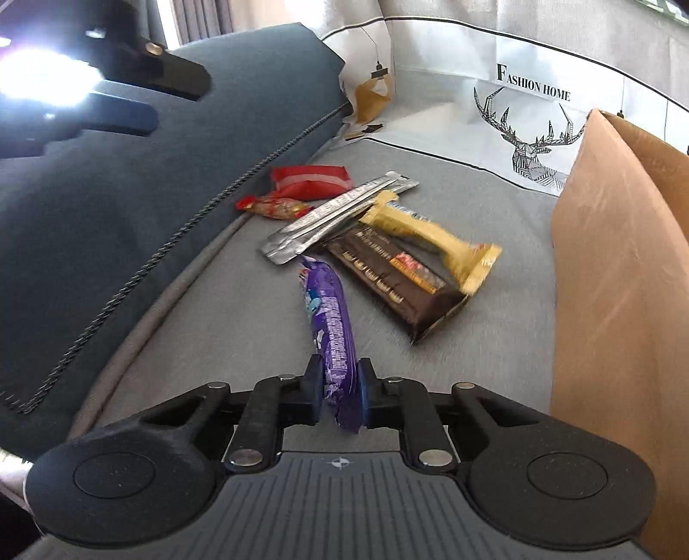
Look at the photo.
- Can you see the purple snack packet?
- Yes
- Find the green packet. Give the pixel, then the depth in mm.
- I can't see the green packet here.
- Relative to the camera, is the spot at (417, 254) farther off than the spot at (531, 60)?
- No
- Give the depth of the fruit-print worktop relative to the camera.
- I can't find the fruit-print worktop in this picture.
